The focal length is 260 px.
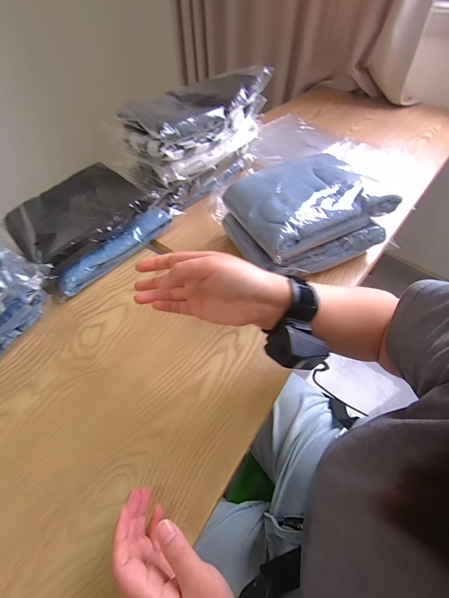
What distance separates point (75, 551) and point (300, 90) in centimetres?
155.4

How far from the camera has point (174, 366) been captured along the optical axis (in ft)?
1.256

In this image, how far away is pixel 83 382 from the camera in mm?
365

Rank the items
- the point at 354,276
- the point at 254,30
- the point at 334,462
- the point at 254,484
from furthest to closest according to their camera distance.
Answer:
the point at 254,30 > the point at 254,484 > the point at 354,276 > the point at 334,462

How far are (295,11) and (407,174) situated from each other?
0.817 metres

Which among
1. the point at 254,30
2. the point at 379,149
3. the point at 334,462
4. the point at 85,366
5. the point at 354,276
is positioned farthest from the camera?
the point at 254,30

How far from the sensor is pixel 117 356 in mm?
393

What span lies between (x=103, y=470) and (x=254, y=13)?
1.602 m

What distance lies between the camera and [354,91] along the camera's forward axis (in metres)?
1.045

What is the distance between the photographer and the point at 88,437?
32.3 cm

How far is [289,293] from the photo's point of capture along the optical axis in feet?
0.833

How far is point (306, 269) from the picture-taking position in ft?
1.456

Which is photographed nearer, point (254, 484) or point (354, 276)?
point (354, 276)

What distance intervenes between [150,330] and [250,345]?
159mm

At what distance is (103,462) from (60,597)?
0.107 metres

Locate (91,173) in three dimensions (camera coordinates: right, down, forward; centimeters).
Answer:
(-25.5, -24.1, 50.6)

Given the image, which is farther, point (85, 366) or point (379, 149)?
point (379, 149)

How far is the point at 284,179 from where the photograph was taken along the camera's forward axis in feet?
1.435

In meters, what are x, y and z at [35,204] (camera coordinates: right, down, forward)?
(-0.337, -0.169, 0.471)

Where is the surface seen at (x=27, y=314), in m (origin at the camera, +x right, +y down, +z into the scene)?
(-0.306, 0.024, 0.411)

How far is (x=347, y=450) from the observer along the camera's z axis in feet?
0.810

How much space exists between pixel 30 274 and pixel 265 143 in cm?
65.8
